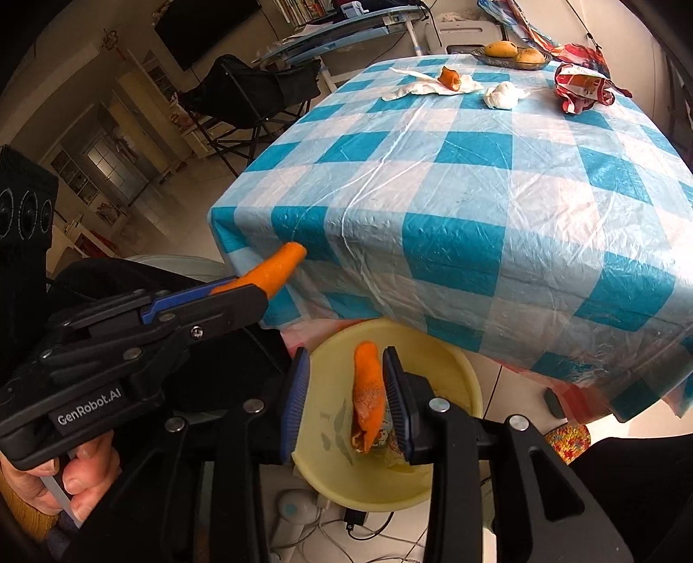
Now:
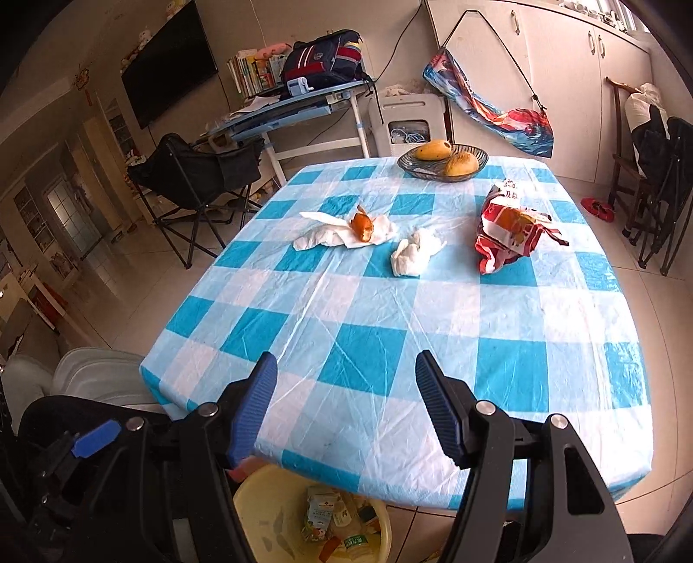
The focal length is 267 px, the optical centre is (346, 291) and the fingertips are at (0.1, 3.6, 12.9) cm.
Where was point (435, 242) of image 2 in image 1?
[520, 91]
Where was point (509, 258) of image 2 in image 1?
[585, 106]
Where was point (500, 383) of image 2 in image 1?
[606, 176]
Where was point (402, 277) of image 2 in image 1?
[496, 109]
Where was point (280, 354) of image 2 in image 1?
[388, 152]
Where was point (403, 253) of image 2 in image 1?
[495, 91]
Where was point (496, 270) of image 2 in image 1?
[577, 114]
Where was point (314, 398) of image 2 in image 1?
[434, 172]
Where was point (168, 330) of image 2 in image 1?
[247, 172]
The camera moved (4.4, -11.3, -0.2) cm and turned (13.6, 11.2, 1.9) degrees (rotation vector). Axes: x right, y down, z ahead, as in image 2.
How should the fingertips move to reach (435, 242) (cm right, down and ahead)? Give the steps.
In image 1: (520, 91)
Lens distortion: too large to triangulate
Estimated depth ≈ 24.5 cm
Right of the camera ≈ 8.7 cm
Down from the camera ≈ -4.7 cm
Offset = (right, down, depth) − fingertips = (8.7, -4.7, 24.5) − (0.1, 3.6, 12.9) = (8.6, -8.3, 11.6) cm
Between the fingers? no
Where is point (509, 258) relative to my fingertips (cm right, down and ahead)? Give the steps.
In image 1: (585, 106)
Lens distortion: too large to triangulate
Estimated depth ≈ 20.3 cm
Right of the camera ≈ 14.4 cm
Down from the camera ≈ -2.9 cm
Offset = (right, down, depth) − fingertips = (14.4, -2.9, 20.3) − (0.1, 3.6, 12.9) = (14.3, -6.5, 7.4) cm
Between the fingers? no
